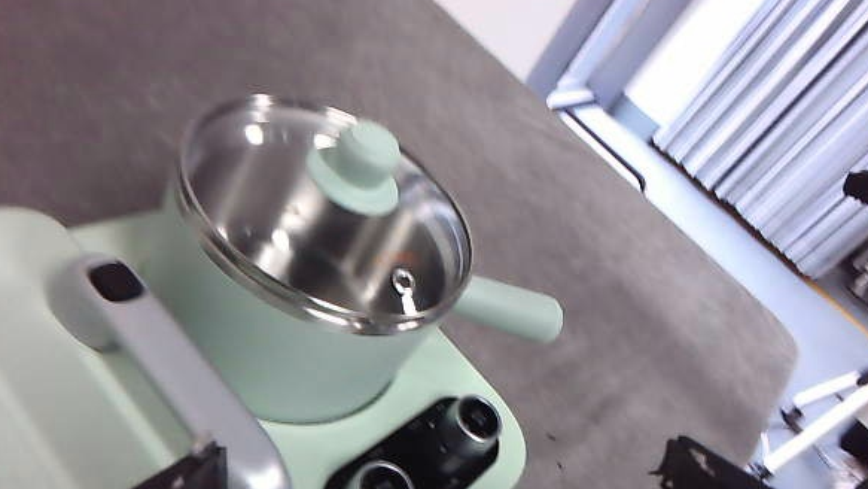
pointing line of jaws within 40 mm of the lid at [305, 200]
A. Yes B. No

B

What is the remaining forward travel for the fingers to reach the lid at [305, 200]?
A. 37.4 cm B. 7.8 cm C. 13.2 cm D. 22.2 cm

D

